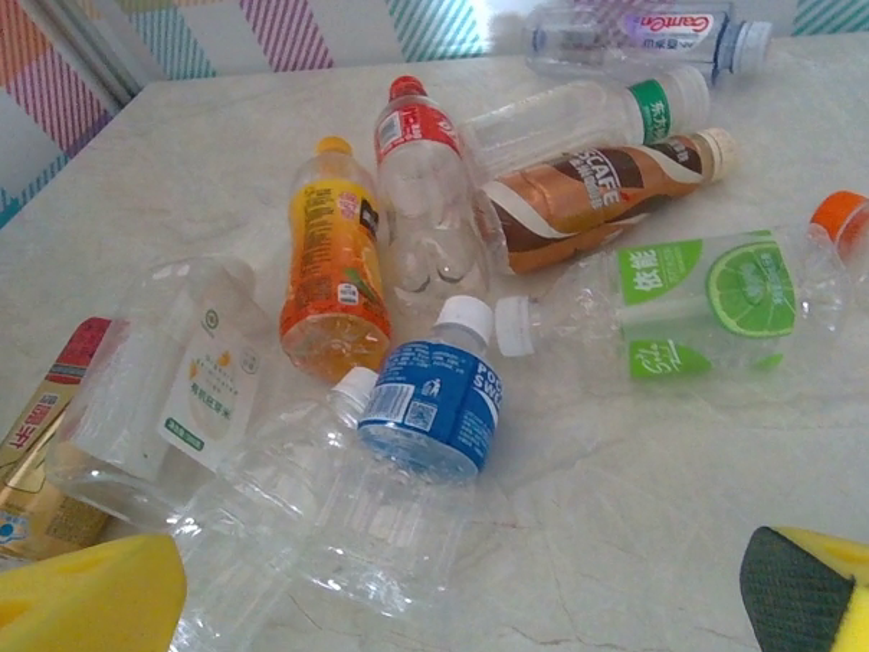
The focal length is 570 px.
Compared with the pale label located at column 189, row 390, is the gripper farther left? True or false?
False.
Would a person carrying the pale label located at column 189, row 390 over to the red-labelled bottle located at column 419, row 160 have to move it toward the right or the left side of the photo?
Right.
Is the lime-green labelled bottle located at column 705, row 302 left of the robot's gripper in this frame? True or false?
False.
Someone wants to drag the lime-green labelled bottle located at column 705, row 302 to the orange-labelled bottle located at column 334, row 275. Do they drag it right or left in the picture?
Left.
